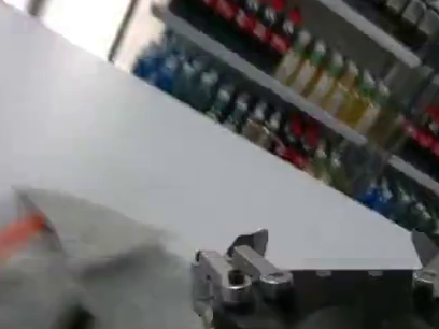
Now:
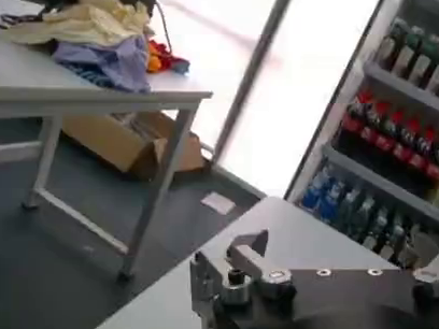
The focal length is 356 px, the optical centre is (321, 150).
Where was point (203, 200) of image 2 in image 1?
hidden
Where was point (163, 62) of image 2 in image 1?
out of view
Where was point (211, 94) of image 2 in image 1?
out of view
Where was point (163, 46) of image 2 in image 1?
out of view
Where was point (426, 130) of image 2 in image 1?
[275, 0]
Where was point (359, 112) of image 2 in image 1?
out of view
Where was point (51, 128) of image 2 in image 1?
out of view
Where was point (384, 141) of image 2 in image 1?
[226, 6]
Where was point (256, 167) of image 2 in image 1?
[89, 40]
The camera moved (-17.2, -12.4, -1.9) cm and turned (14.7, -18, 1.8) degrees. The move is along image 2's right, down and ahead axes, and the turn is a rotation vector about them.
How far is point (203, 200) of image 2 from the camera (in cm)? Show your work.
Same point in image 1: hidden, so can't triangulate
Estimated depth ≈ 193.3 cm
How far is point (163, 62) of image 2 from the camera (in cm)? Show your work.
Same point in image 1: out of view, so can't triangulate
Estimated depth ≈ 108.1 cm
